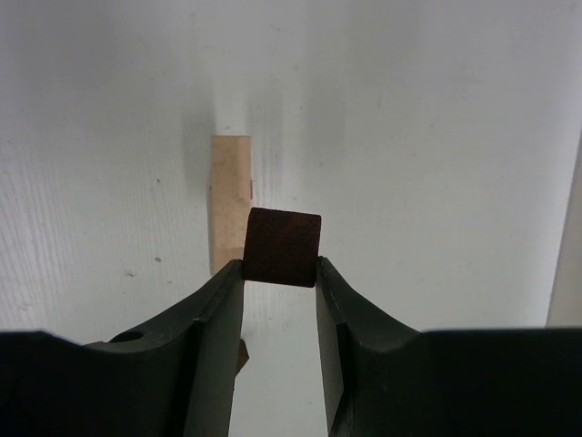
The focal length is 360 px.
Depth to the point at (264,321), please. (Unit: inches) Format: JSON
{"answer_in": 14.4}
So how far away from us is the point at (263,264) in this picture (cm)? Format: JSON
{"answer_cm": 14.3}
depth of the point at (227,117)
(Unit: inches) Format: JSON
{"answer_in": 12.1}
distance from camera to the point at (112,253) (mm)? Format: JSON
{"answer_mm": 307}
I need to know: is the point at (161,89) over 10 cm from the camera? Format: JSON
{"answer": true}
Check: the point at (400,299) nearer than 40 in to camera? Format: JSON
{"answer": true}
